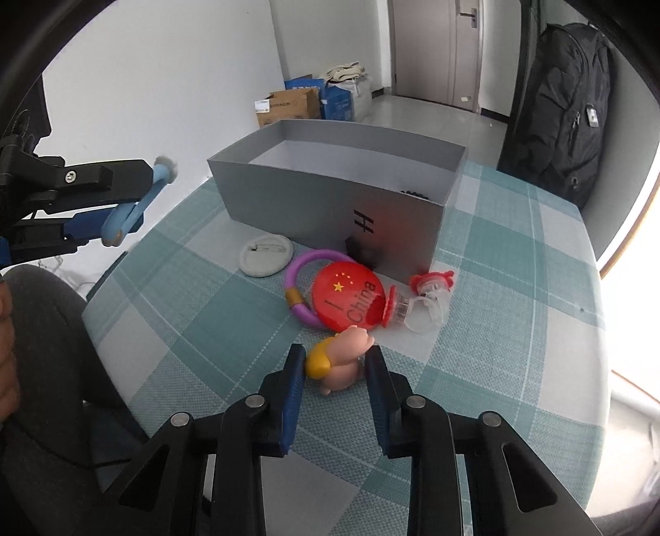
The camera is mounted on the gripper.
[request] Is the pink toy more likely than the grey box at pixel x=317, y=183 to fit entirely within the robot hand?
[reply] Yes
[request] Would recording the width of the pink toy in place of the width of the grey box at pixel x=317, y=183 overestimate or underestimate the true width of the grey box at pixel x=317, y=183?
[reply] Underestimate
